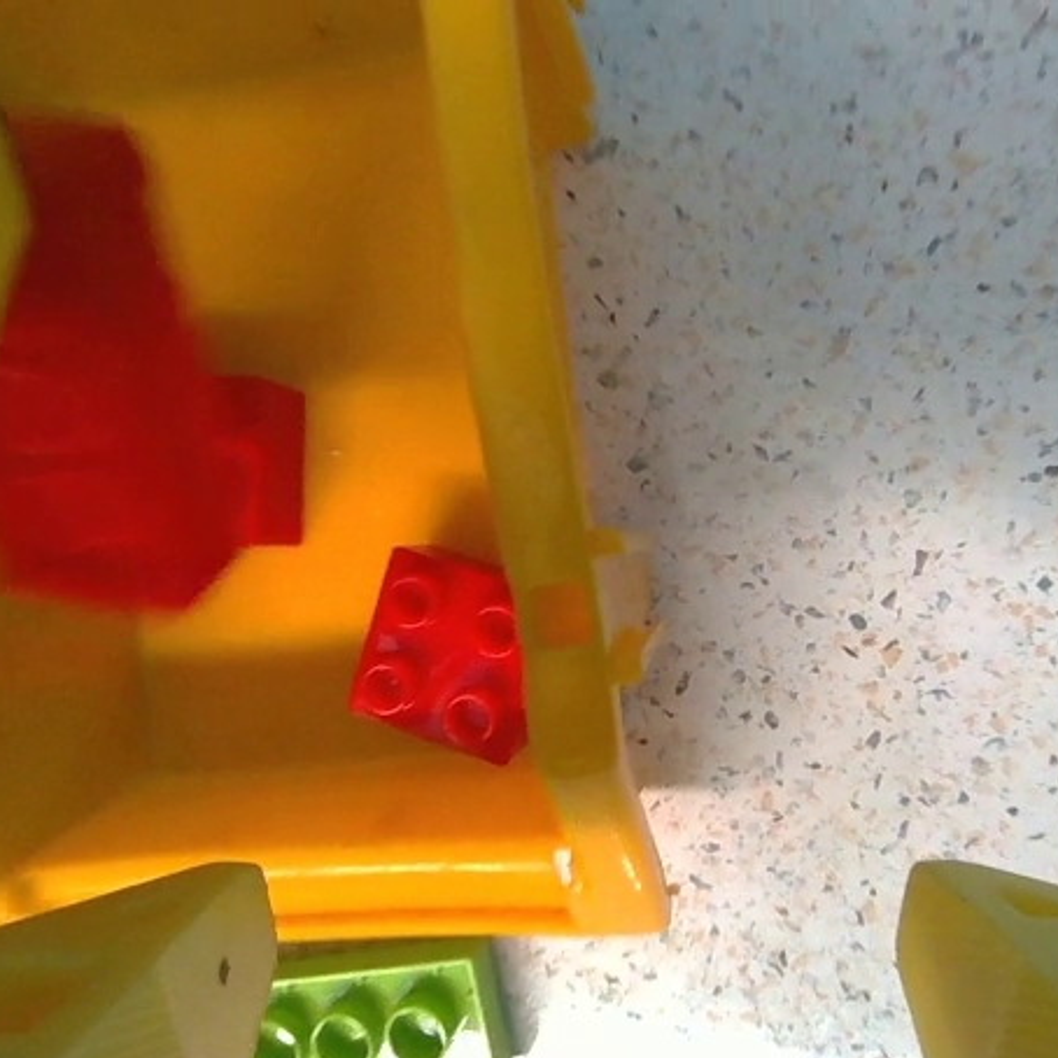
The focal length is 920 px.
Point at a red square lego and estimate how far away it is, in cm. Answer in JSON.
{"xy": [439, 656], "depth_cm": 16.3}
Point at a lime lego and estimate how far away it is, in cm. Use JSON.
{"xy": [383, 1026], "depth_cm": 18.2}
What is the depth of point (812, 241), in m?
0.169
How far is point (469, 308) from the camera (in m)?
0.104
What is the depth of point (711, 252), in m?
0.172
